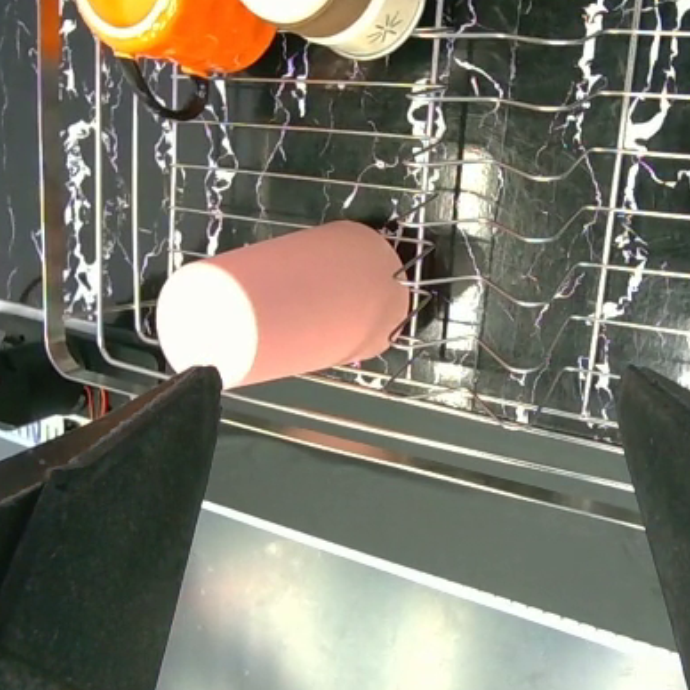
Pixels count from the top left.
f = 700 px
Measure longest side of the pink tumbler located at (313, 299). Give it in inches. 5.2
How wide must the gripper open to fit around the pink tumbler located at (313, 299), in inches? 2.7
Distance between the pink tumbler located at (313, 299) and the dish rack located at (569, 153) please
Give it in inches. 6.7
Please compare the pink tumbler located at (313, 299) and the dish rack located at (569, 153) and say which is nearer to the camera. pink tumbler
